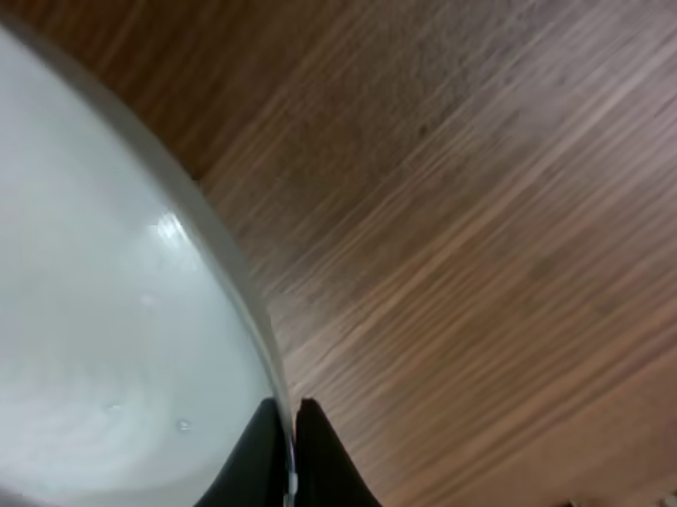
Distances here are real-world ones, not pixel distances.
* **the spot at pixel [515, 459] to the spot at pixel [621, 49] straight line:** 212 mm
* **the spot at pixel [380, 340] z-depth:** 195 mm
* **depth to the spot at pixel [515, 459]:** 264 mm
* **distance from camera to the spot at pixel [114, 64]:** 118 mm
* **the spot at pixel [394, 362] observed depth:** 204 mm
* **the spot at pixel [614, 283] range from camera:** 202 mm
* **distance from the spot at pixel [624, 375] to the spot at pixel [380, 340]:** 132 mm
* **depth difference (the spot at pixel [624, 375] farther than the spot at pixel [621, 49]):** 90 mm
